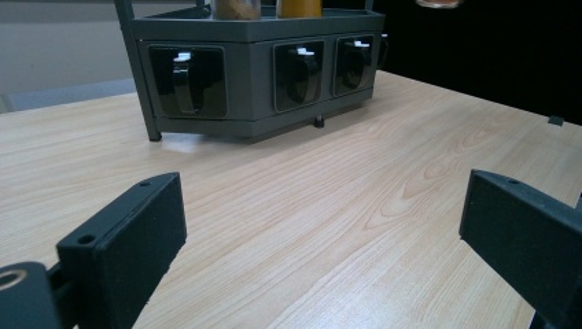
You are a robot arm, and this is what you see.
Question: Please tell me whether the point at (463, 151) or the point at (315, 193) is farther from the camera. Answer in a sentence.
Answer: Seen from the camera, of the point at (463, 151) and the point at (315, 193) the further one is the point at (463, 151).

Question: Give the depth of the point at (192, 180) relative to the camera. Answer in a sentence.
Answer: The image puts the point at (192, 180) at a depth of 315 mm.

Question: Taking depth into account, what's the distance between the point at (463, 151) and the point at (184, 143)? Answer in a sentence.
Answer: A straight line from the point at (463, 151) to the point at (184, 143) would be 368 mm long.

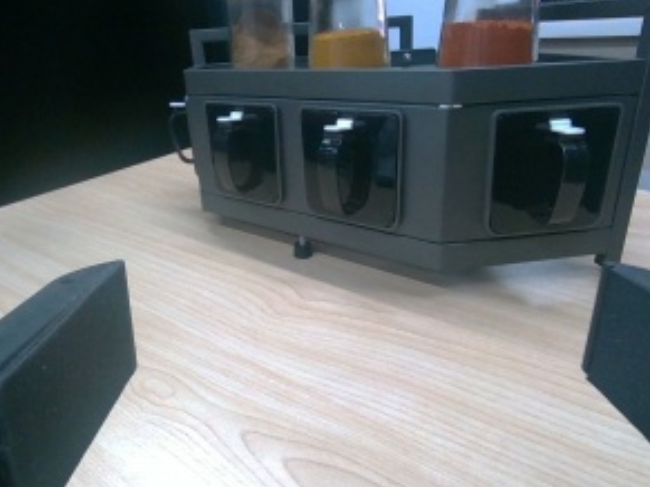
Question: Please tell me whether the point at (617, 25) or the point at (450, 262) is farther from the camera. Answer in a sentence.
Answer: Seen from the camera, of the point at (617, 25) and the point at (450, 262) the further one is the point at (617, 25).

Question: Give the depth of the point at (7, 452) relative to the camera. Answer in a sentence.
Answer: The image puts the point at (7, 452) at a depth of 61 mm.

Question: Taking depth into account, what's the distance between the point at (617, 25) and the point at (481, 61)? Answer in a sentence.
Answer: A straight line from the point at (617, 25) to the point at (481, 61) would be 1304 mm long.

